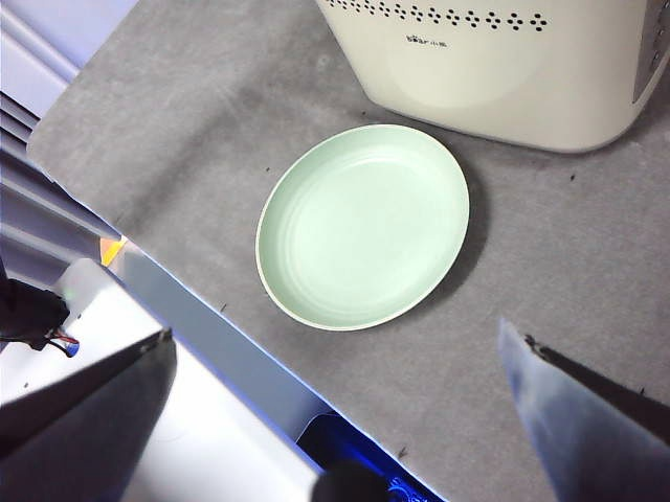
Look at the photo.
the plate located at [361, 224] camera distance ... 16.9 inches
camera range to the point at [22, 208] ... 59.8 inches
lens-to-point at [393, 46] distance ... 14.1 inches
distance from the point at [415, 359] to the plate located at [361, 224] ... 5.2 inches
